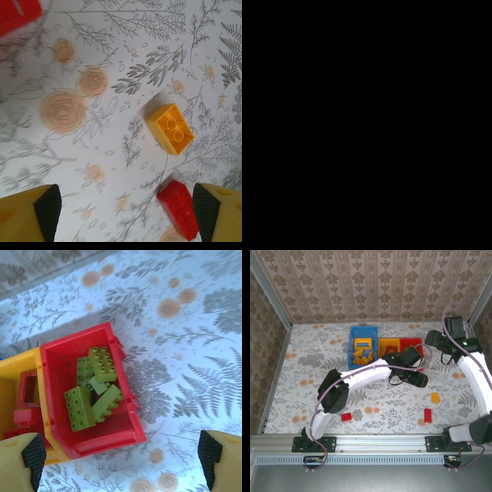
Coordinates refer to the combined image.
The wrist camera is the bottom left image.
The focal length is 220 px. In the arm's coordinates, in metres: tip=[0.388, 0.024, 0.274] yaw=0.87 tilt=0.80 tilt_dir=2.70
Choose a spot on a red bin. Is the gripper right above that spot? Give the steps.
Red bin: pixel (106, 442)
Going straight down, the gripper lands at: (162, 434)
Offset right in the image ≈ -0.079 m
Offset up in the image ≈ -0.008 m
Image right, in the arm's axes = (cos(yaw), sin(yaw)) = (cos(0.87), sin(0.87)) = (0.645, 0.764)
Image up, in the arm's axes = (-sin(yaw), cos(yaw)) = (-0.764, 0.645)
Move = offset right × image right + offset up × image up = -0.079 × (0.645, 0.764) + (-0.008) × (-0.764, 0.645) = (-0.045, -0.066) m
Goal = tip + move = (0.388, 0.024) + (-0.045, -0.066) = (0.343, -0.042) m
Length of the move = √((-0.045)² + (-0.066)²) = 0.080 m
Lined up (within 0.02 m)? 0.080 ≥ 0.02, so no
